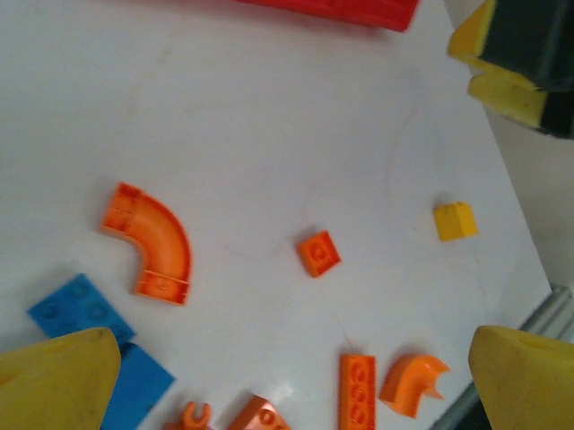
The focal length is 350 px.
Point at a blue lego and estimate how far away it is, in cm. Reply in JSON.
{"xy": [76, 308], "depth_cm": 19.3}
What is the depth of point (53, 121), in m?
0.22
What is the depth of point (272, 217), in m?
0.30
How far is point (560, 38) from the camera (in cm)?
18.1
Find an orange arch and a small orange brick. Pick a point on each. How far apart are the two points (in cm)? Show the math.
Orange arch: pixel (136, 219), depth ≈ 22.7 cm
Small orange brick: pixel (317, 251), depth ≈ 30.9 cm
Offset in the image plane ≈ 12.8 cm
Depth offset = 30.9 - 22.7 = 8.2 cm
Total distance = sqrt(offset in the image plane^2 + depth offset^2) = sqrt(12.8^2 + 8.2^2) = 15.2 cm
